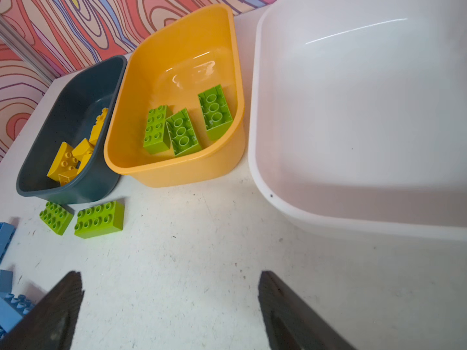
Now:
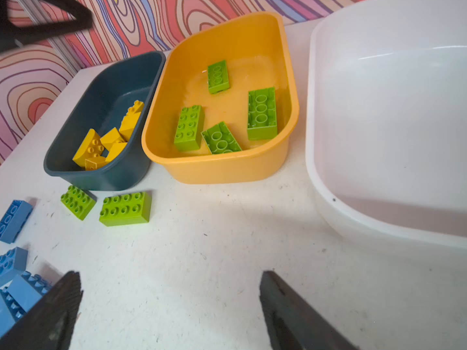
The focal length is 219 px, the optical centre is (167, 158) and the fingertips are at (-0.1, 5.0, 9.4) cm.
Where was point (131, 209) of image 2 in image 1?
[103, 220]
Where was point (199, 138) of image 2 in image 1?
[166, 138]
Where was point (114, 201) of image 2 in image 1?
[87, 214]
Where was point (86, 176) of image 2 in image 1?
[59, 192]
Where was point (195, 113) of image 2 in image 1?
[161, 114]
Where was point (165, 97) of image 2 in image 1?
[128, 102]
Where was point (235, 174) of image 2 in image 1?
[197, 173]
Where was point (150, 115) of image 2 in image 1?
[112, 124]
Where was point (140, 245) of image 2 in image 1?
[115, 254]
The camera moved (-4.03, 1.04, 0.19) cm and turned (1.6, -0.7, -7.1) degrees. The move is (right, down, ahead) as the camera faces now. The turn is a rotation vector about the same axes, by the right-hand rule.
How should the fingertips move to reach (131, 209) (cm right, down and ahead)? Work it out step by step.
Same point in image 1: (103, 220)
Lens distortion: small
Corrected for the turn = (103, 220) rotated by (-1.6, 0.7, 7.1) degrees = (98, 218)
Shift in x = 98 − 131 = -33 px
Pixels from centre = 98 − 167 = -69 px
Depth = (focal length × move right − pixels from centre × move ahead) / shift = (219 × (-4.03) − (-69) × 0.19) / (-33) = (-882.57 − (-13.11)) / (-33) = -869.46 / (-33) = 26.3 cm
Right of the camera ≈ -4.2 cm
Down from the camera ≈ 5.7 cm
From the fingertips = (right, down, depth) − fingertips = (-4.2, 5.7, 26.3) − (-0.1, 5.0, 9.4) = (-4.1, 0.7, 16.9) cm
Would the fingertips close on that exact spot? no
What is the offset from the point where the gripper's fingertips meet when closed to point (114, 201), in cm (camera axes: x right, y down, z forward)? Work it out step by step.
Same point in image 1: (87, 214)
Lens distortion: small
Corrected for the turn = (87, 214) rotated by (-1.6, 0.7, 7.1) degrees = (83, 210)
Shift in x = 83 − 114 = -31 px
Pixels from centre = 83 − 167 = -84 px
Depth = (focal length × move right − pixels from centre × move ahead) / shift = (219 × (-4.03) − (-84) × 0.19) / (-31) = (-882.57 − (-15.96)) / (-31) = -866.61 / (-31) = 28.0 cm
Right of the camera ≈ -6.7 cm
Down from the camera ≈ 5.1 cm
From the fingertips = (right, down, depth) − fingertips = (-6.7, 5.1, 28.0) − (-0.1, 5.0, 9.4) = (-6.6, 0.1, 18.6) cm
Would the fingertips close on that exact spot? no
